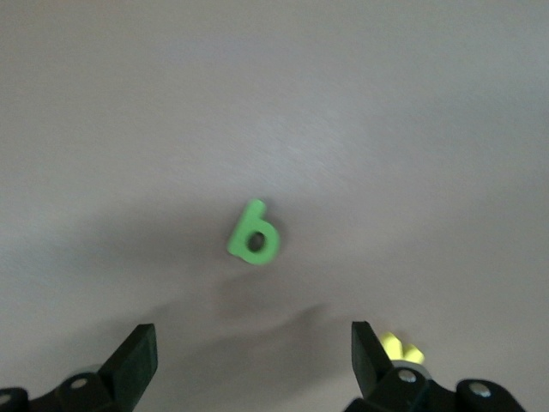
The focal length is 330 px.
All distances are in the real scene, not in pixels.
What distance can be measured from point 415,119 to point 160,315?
0.590 ft

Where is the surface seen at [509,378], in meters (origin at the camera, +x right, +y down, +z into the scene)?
(0.140, 0.103, 0.198)

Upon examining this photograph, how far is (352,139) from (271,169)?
49mm

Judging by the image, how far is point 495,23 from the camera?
0.189 meters

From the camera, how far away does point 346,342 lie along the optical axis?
0.624 ft

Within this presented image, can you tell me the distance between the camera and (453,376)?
0.195 metres

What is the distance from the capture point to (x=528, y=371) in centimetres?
19.9

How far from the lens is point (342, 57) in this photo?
0.603 feet

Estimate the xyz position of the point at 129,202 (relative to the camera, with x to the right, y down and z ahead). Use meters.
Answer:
(-0.079, -0.003, 0.178)

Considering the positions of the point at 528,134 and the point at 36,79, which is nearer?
the point at 36,79

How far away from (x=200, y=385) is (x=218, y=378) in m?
0.011

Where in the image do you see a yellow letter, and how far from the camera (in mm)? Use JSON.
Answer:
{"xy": [399, 348], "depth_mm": 185}

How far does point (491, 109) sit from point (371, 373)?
0.166 meters

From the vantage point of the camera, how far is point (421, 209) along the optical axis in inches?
7.50

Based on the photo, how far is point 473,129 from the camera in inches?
7.52

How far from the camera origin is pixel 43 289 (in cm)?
17.6
